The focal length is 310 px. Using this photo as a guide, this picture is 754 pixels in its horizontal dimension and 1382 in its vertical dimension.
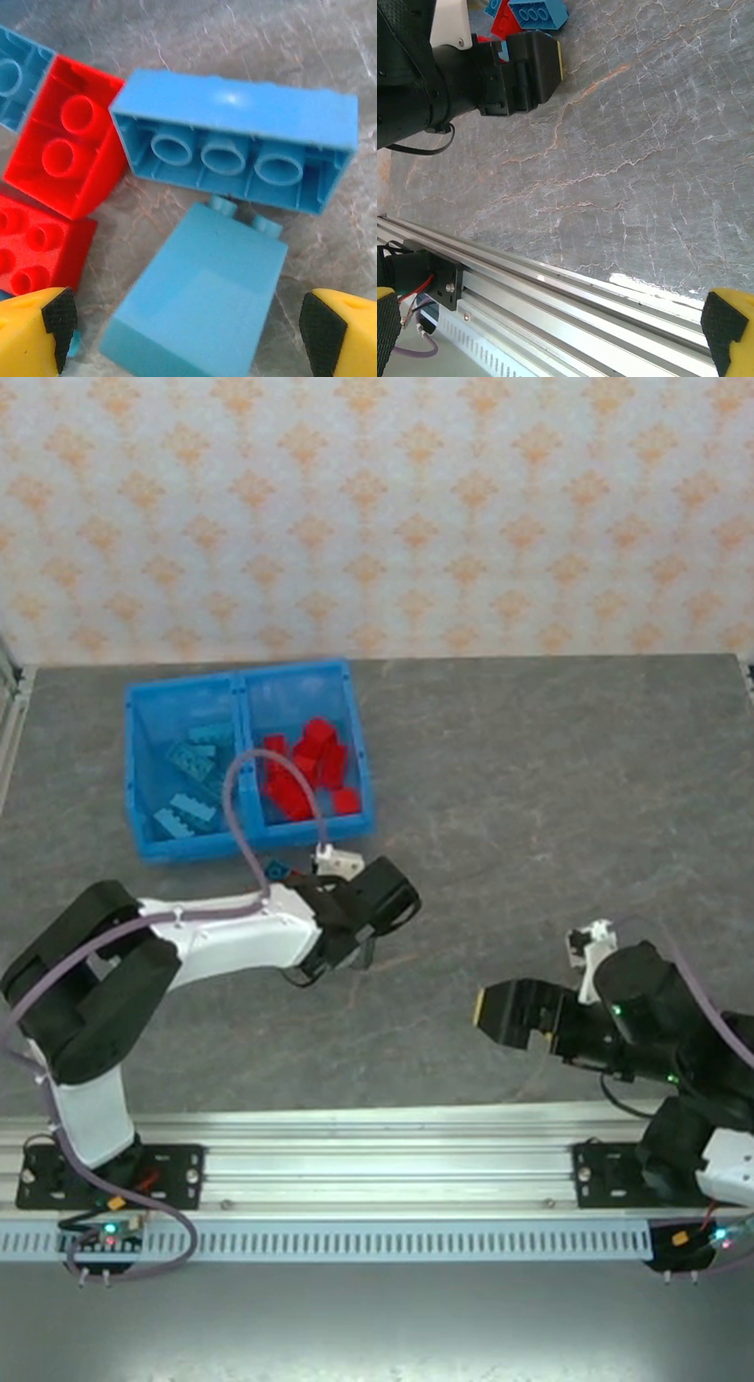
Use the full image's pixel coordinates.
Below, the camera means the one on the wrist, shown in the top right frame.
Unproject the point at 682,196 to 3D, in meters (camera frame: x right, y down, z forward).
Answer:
(0.088, 0.006, 0.235)

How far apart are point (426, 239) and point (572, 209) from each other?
0.330 m

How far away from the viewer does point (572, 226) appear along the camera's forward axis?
0.997 ft

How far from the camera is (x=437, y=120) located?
0.743 feet

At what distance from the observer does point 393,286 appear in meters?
0.420

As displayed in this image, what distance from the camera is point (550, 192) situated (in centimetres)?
32.5

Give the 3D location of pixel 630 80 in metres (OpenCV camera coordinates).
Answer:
(0.056, -0.094, 0.268)

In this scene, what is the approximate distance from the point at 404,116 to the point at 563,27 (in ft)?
0.674

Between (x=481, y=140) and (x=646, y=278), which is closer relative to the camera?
(x=646, y=278)

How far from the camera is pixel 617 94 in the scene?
276 millimetres

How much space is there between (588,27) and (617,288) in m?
0.248

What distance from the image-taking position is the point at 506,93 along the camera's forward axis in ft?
0.819

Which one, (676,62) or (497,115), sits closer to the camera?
(676,62)

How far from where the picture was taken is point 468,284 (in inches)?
16.74

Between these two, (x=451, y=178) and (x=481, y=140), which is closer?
(x=481, y=140)

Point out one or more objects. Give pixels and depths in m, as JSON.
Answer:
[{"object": "aluminium rail", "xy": [553, 291], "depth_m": 0.320}]

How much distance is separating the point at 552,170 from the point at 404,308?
1.363 ft

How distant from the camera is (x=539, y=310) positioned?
33.1cm
